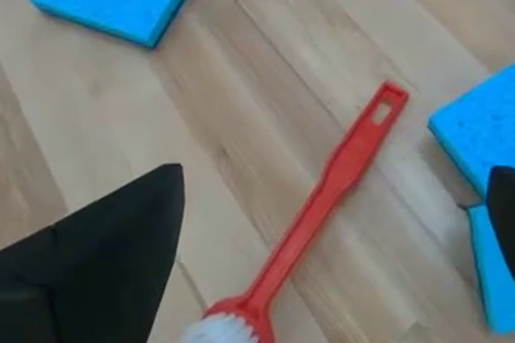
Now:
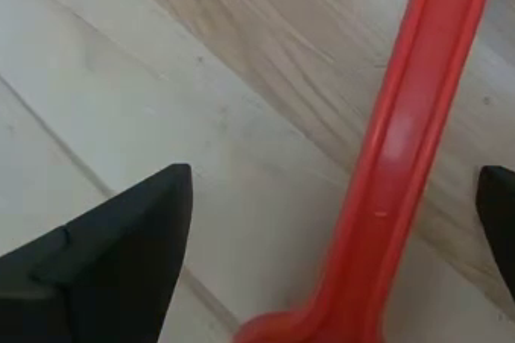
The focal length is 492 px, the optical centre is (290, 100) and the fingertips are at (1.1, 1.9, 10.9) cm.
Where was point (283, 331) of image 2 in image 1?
[229, 301]
